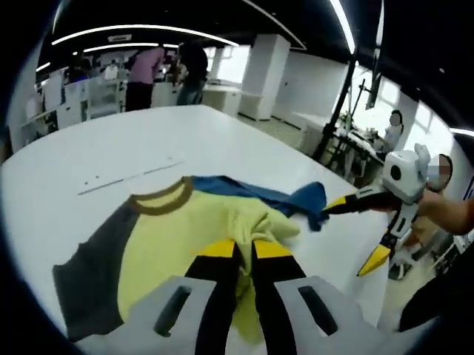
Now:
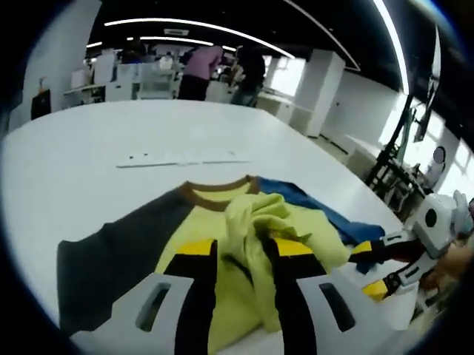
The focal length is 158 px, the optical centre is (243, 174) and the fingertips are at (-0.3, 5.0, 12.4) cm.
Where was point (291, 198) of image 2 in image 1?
[225, 190]
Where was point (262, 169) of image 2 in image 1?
[201, 167]
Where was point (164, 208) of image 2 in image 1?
[118, 221]
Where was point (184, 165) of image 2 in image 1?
[128, 179]
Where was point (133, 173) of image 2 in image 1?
[89, 197]
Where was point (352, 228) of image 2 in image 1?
[295, 201]
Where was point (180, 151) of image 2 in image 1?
[127, 166]
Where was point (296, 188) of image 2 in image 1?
[230, 180]
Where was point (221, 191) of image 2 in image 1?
[160, 197]
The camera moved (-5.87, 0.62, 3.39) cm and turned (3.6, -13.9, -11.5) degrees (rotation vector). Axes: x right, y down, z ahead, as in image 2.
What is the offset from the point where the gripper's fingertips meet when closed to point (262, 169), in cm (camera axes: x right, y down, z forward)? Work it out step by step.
Same point in image 1: (201, 167)
Lens distortion: too large to triangulate
Estimated depth: about 35.5 cm
Right of the camera = (x - centre x) * depth / focal length = (262 - 243) * 35.5 / 158 = 4.3 cm
Down from the camera = (y - centre y) * depth / focal length = (169 - 174) * 35.5 / 158 = -1.1 cm
From the fingertips = (right, down, depth) - fingertips = (4.3, -1.1, 35.5) - (-0.3, 5.0, 12.4) = (4.6, -6.1, 23.1) cm
If I closed now, would that point be between the fingertips? no
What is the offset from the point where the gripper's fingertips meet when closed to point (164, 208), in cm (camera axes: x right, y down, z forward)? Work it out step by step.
Same point in image 1: (118, 221)
Lens distortion: too large to triangulate
Estimated depth: about 19.7 cm
Right of the camera: about -11.0 cm
Down from the camera: about 4.7 cm
From the fingertips = (right, down, depth) - fingertips = (-11.0, 4.7, 19.7) - (-0.3, 5.0, 12.4) = (-10.7, -0.3, 7.3) cm
If I closed now, would that point be between the fingertips? no
